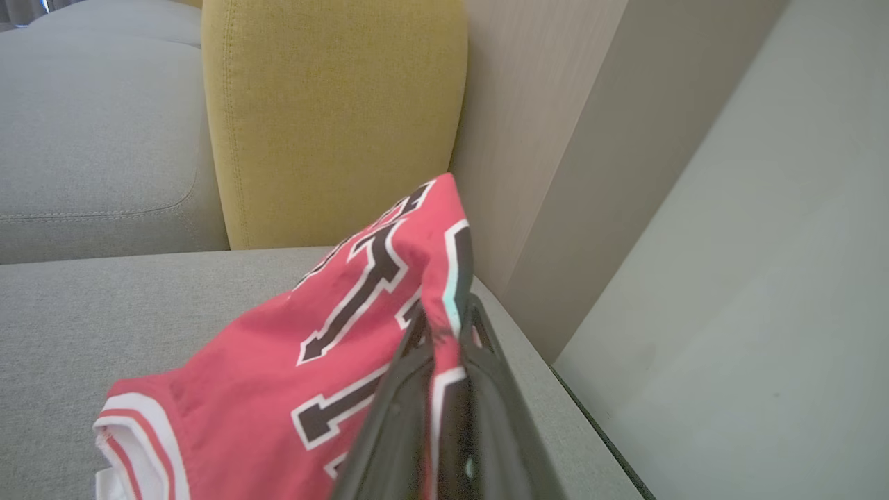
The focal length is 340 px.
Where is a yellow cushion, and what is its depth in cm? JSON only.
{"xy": [335, 75], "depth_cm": 36.5}
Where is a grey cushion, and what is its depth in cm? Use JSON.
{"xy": [109, 318], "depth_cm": 25.3}
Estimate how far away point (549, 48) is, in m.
0.357
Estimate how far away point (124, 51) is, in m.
0.865
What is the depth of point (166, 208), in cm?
45.2
